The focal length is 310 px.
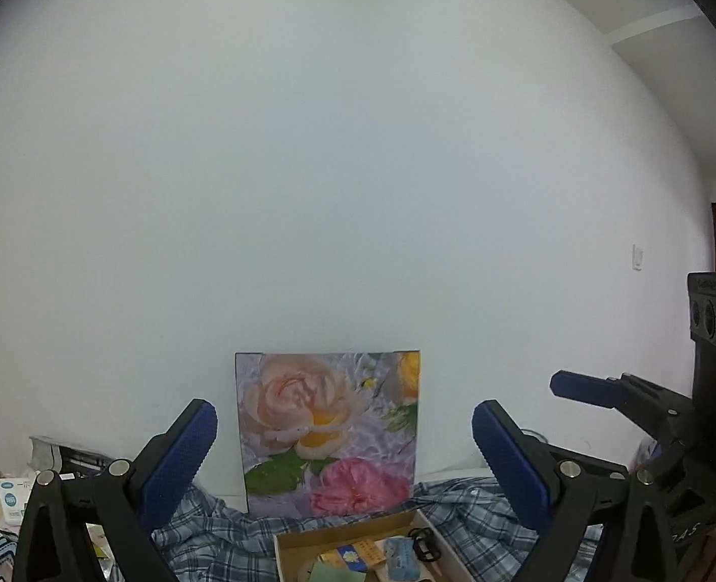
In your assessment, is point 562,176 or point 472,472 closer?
point 472,472

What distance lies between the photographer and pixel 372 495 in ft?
1.469

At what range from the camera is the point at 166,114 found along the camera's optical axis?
386mm

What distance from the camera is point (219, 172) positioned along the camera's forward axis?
42.3 cm

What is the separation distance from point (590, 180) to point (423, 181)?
60.2cm

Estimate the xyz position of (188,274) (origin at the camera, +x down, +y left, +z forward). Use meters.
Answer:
(-0.028, 0.256, 0.419)

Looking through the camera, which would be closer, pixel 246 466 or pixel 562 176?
pixel 246 466

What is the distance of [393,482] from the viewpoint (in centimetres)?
45.8

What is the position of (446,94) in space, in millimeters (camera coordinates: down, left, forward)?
(-404, -184, 524)

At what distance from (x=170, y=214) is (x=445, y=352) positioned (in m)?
0.524

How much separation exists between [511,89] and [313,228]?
2.019ft

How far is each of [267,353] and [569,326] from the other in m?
0.707

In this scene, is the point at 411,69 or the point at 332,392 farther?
the point at 411,69

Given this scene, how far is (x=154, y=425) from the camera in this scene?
1.325 ft

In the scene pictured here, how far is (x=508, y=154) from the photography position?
573 millimetres

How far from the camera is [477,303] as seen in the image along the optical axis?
0.560 m

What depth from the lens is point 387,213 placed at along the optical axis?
50.0 centimetres

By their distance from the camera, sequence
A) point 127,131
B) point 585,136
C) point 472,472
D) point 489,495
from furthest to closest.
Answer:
point 585,136
point 472,472
point 489,495
point 127,131

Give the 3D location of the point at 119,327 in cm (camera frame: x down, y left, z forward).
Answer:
(5.2, 38.2, 38.7)

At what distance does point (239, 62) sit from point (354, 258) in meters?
0.417

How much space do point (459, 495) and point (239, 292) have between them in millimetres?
510

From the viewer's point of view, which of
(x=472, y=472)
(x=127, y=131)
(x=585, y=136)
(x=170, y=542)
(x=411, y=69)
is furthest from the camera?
(x=585, y=136)

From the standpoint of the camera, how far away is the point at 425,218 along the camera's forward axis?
520 millimetres
